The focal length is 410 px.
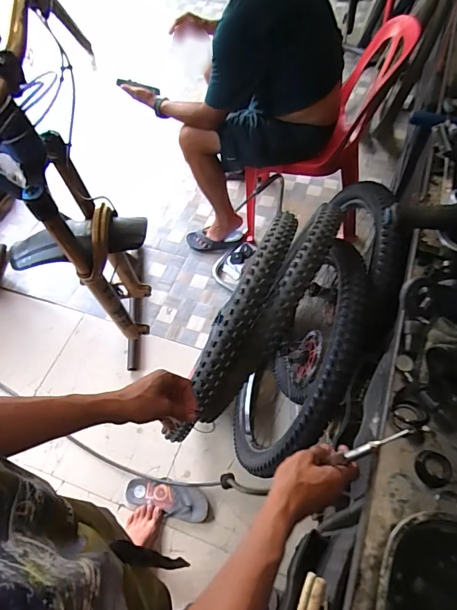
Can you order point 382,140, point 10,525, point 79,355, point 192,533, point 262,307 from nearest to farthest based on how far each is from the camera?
point 10,525
point 262,307
point 192,533
point 79,355
point 382,140

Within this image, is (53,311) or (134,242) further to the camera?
(53,311)

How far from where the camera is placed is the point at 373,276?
3.206ft

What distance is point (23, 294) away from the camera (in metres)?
1.789

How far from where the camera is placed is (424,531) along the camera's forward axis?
484 millimetres

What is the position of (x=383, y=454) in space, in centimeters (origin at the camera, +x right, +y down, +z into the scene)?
(20.5, 19.8, 53.6)

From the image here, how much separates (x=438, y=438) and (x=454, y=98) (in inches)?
29.88

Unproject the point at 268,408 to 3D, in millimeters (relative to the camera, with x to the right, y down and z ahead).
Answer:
(137, 356, 1399)

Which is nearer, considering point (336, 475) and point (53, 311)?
point (336, 475)

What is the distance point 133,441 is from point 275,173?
3.565 feet

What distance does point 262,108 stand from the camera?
4.508 ft

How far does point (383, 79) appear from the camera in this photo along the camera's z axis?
139.9 cm

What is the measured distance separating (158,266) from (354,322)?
3.768 feet

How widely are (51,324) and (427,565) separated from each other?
1605 mm

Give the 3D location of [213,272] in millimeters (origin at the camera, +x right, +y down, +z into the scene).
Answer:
(-66, -143, 1779)

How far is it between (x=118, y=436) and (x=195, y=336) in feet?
1.556

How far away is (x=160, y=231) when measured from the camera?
1.947 meters

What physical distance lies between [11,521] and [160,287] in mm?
1468

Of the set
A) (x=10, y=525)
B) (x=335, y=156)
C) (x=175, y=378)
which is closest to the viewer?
(x=10, y=525)

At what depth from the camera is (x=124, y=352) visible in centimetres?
162.8

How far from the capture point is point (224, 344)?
86.7 cm

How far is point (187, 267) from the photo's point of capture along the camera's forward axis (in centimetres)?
182.2

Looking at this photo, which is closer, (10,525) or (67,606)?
(67,606)
